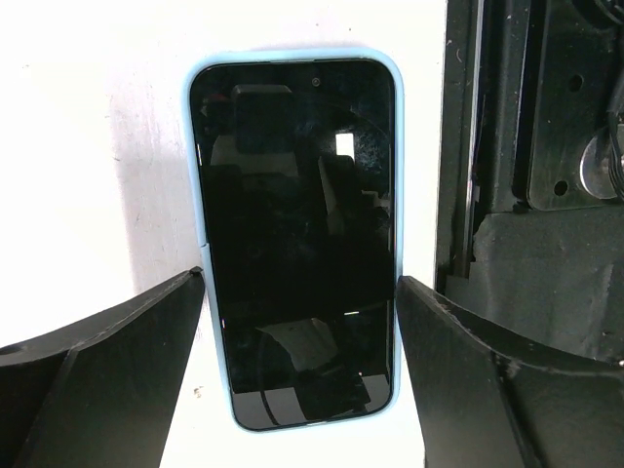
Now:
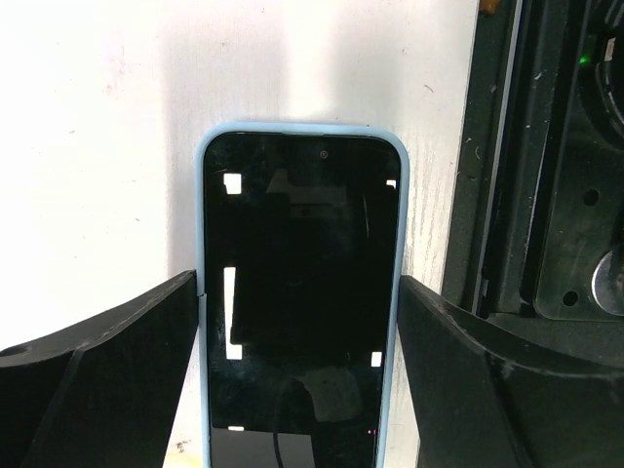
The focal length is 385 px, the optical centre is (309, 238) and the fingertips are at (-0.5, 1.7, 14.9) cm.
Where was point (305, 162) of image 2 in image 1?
[297, 92]
